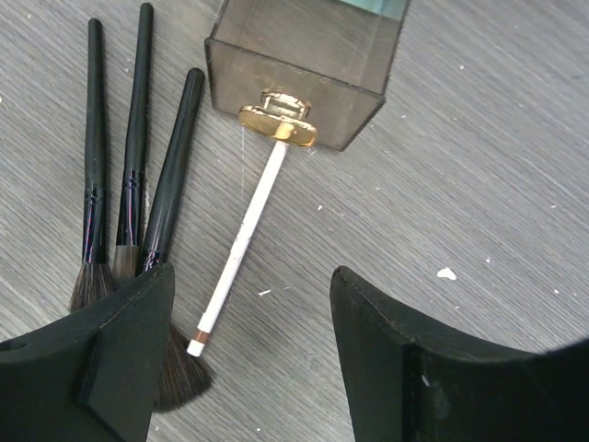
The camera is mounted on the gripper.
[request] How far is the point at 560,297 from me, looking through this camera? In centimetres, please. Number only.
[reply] 24.7
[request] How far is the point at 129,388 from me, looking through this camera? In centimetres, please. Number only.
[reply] 9.5
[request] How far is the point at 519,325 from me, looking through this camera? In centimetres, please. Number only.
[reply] 24.0
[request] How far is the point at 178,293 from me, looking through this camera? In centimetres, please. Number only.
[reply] 21.1
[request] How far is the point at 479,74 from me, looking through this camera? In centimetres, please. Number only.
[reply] 26.3
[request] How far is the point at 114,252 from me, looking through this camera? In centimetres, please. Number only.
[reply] 20.8
